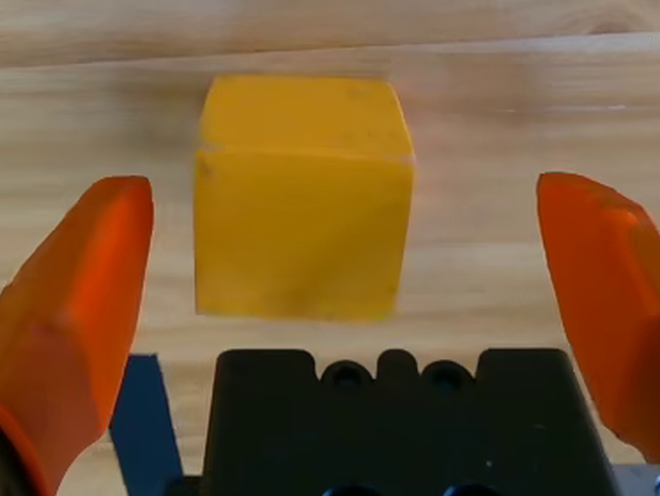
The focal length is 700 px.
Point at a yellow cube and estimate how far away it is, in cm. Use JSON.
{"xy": [305, 158], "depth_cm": 12.3}
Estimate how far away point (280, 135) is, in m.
0.127
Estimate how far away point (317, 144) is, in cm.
12.5
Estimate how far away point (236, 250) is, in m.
0.131
